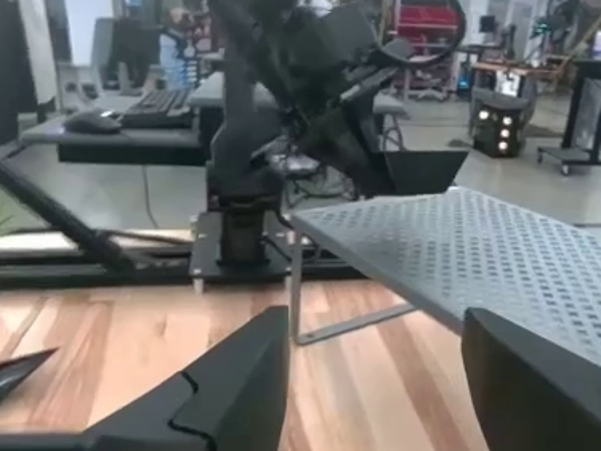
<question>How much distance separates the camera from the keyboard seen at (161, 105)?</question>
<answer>~122.1 cm</answer>
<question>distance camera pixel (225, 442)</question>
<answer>~6.3 cm</answer>
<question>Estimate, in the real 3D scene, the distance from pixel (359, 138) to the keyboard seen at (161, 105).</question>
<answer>~91.0 cm</answer>
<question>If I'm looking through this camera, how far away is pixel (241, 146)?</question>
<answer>~58.8 cm</answer>
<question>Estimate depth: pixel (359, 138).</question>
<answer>~41.3 cm</answer>
